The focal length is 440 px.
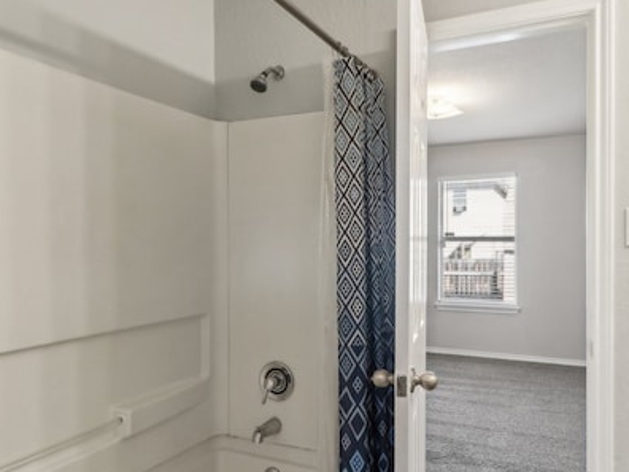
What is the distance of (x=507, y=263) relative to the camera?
15.6 feet

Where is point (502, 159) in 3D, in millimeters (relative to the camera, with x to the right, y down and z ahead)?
(2114, -845, 4707)

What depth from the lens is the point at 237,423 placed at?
5.96 ft

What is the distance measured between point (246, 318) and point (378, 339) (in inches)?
24.1

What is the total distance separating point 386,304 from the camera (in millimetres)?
1514

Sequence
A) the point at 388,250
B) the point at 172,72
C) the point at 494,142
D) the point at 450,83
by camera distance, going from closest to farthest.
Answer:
the point at 388,250 < the point at 172,72 < the point at 450,83 < the point at 494,142

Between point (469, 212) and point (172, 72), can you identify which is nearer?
point (172, 72)

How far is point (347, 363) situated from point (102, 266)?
82 cm

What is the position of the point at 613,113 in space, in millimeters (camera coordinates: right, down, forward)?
(958, -390, 1306)

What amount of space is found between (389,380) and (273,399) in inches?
31.8

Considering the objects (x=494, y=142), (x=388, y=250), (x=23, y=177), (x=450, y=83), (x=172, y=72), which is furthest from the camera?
(x=494, y=142)

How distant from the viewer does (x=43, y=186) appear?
1.34 meters

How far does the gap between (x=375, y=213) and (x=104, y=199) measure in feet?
2.81

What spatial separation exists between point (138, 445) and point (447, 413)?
244 centimetres

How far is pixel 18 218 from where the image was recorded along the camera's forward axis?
128 centimetres

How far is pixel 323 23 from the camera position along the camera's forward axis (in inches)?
73.6

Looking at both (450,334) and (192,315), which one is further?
(450,334)

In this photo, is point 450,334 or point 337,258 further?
point 450,334

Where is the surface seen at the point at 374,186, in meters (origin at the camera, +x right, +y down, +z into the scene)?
(0.21, -0.17, 1.51)

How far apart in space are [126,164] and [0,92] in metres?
0.37

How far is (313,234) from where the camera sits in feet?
5.71

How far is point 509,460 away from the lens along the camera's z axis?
2.45 metres

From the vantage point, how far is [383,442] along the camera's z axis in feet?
4.68
